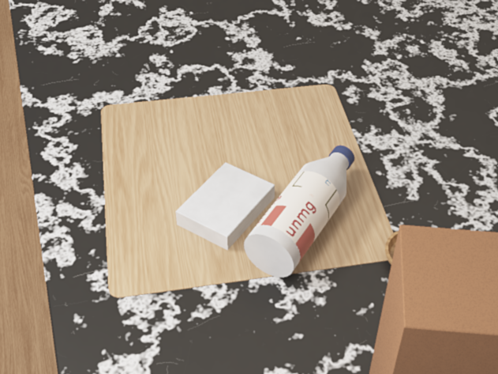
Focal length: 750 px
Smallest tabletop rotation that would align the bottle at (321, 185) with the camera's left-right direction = 59°
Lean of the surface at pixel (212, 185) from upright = 90°
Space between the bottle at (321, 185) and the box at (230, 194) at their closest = 22 millimeters
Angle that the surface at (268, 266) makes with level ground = 90°
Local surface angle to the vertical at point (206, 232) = 1°
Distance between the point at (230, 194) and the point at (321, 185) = 114 millimeters
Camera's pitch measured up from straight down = 46°
